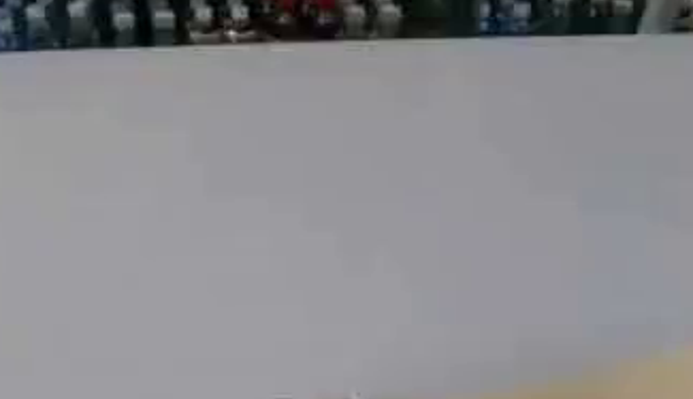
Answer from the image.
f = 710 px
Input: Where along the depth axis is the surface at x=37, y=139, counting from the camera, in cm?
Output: Approximately 41.6 centimetres.
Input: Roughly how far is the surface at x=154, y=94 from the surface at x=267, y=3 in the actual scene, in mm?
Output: roughly 918 millimetres
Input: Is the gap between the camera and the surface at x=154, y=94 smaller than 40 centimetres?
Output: No.
